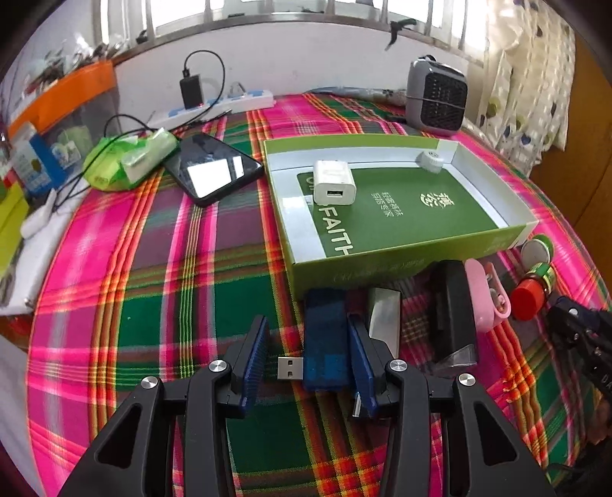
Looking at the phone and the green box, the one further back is the phone.
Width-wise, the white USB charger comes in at thirty-one millimetres.
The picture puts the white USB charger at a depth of one hundred seventy-one millimetres.
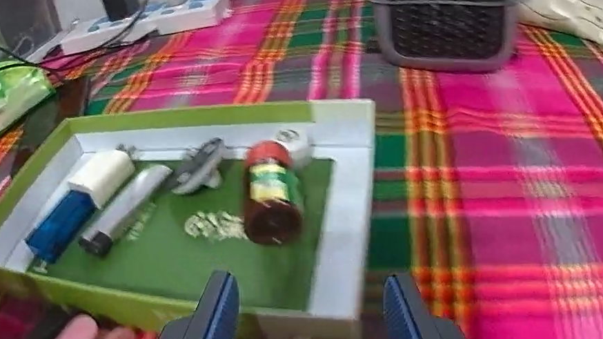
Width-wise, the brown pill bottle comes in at twenty-nine millimetres.
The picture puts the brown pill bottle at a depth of two hundred five millimetres.
